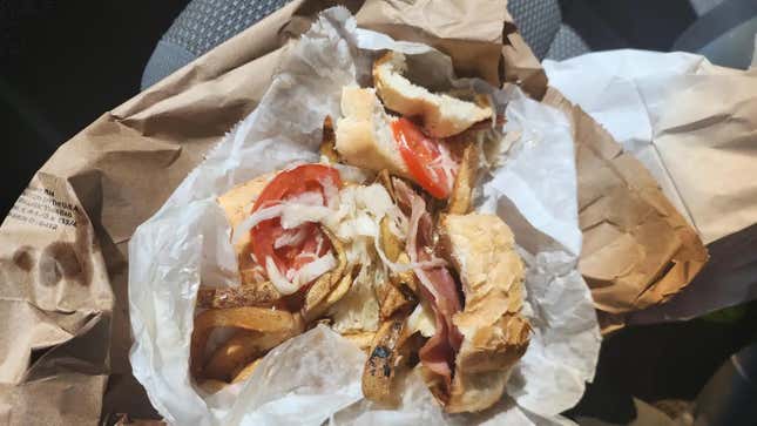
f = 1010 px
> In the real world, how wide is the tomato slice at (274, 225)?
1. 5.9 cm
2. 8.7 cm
1
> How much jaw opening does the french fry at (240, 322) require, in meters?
0.011 m
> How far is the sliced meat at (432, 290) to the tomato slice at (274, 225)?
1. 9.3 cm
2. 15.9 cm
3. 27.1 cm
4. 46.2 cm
1
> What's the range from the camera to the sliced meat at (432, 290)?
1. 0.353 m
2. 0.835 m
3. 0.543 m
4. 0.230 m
3
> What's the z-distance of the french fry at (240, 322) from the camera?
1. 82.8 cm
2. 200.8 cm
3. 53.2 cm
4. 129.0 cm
3
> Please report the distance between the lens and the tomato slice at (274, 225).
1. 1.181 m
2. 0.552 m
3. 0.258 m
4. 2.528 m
2
